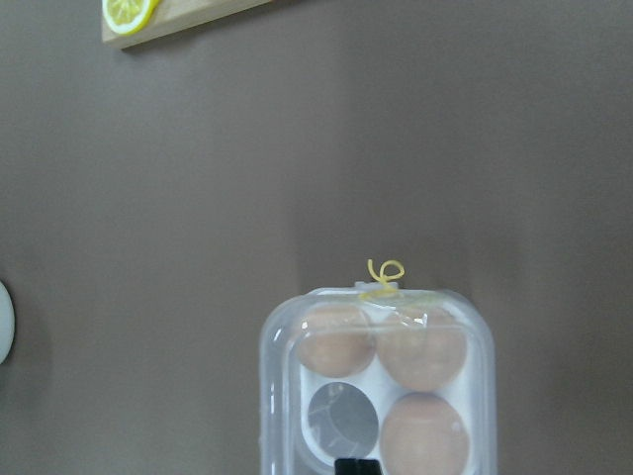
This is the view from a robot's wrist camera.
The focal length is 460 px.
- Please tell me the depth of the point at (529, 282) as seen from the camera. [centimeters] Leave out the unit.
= 23.4
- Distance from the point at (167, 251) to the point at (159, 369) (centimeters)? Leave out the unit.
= 9.2
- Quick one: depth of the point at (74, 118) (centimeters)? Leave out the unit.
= 41.6
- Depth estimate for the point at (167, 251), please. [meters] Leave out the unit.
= 0.355
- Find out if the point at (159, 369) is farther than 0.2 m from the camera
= Yes
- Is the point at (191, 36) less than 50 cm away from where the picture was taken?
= Yes
